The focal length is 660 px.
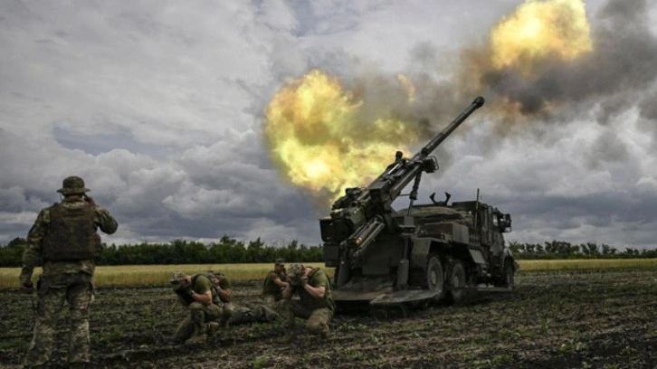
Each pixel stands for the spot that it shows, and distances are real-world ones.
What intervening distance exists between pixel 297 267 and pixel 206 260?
56.3 metres

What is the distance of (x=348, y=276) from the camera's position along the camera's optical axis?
16.2 meters

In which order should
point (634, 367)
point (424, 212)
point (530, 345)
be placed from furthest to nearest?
point (424, 212), point (530, 345), point (634, 367)

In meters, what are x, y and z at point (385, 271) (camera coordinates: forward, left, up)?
(15.84, -1.35, -2.09)

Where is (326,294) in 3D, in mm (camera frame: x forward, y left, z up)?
(11820, 40, -1961)

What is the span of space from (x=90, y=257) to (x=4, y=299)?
14955 millimetres

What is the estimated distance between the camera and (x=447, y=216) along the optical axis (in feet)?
60.8

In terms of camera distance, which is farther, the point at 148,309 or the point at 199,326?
the point at 148,309

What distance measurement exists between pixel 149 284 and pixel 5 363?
2111 centimetres

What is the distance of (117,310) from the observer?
55.8ft

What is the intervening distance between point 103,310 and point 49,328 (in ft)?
29.4

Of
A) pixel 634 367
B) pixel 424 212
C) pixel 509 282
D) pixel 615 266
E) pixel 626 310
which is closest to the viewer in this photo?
pixel 634 367

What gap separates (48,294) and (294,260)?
196 feet

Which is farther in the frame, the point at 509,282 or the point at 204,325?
the point at 509,282

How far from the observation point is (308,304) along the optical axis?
472 inches

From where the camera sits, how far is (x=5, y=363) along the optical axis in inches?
378

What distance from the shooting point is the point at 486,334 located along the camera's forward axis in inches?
453

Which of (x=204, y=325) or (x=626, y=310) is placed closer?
(x=204, y=325)

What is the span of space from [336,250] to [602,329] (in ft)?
20.8

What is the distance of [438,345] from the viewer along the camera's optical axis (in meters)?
10.4

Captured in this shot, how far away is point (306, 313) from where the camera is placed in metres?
11.9

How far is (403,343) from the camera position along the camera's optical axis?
420 inches

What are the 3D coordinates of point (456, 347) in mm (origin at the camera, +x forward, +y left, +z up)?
(10125, -1956, -2496)
